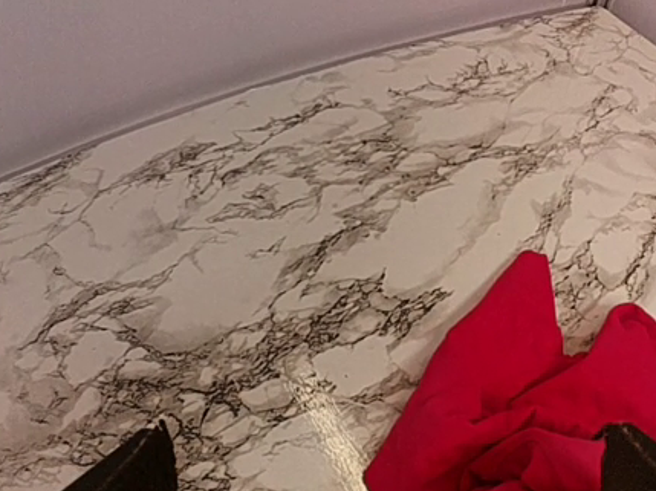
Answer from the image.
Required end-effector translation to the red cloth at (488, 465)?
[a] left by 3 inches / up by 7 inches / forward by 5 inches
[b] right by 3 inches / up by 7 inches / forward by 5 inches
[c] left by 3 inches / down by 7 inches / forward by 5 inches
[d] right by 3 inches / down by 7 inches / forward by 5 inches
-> d
